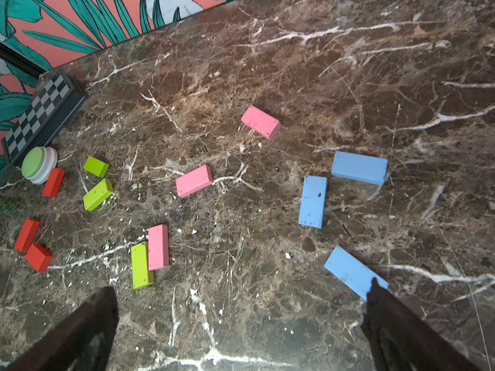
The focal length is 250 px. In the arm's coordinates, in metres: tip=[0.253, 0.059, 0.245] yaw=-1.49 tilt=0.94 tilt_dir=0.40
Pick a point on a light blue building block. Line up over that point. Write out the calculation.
Light blue building block: at (364, 168)
Going straight down, the gripper lands at: (317, 282)
Offset right in the image: about 0.070 m
Offset up in the image: about 0.120 m
Image right, in the arm's axes = (cos(yaw), sin(yaw)) = (cos(-1.49), sin(-1.49)) = (0.081, -0.997)
Image up, in the arm's axes = (-sin(yaw), cos(yaw)) = (0.997, 0.081)
Move = offset right * image right + offset up * image up = 0.070 * (0.081, -0.997) + 0.120 * (0.997, 0.081) = (0.125, -0.060) m
Goal = tip + move = (0.253, 0.059) + (0.125, -0.060) = (0.378, -0.001) m
Length of the move = sqrt(0.125^2 + (-0.060)^2) = 0.139 m
Lined up before moving (within 0.02 m)? 0.139 >= 0.02, so no
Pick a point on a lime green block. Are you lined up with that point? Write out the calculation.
Lime green block: at (144, 277)
Going straight down, the gripper lands at: (317, 282)
Offset right in the image: about -0.254 m
Offset up in the image: about 0.001 m
Image right, in the arm's axes = (cos(yaw), sin(yaw)) = (cos(-1.49), sin(-1.49)) = (0.081, -0.997)
Image up, in the arm's axes = (-sin(yaw), cos(yaw)) = (0.997, 0.081)
Move = offset right * image right + offset up * image up = -0.254 * (0.081, -0.997) + 0.001 * (0.997, 0.081) = (-0.020, 0.253) m
Goal = tip + move = (0.253, 0.059) + (-0.020, 0.253) = (0.233, 0.312) m
Length of the move = sqrt((-0.020)^2 + 0.253^2) = 0.254 m
Lined up (within 0.02 m)? 0.254 >= 0.02, so no
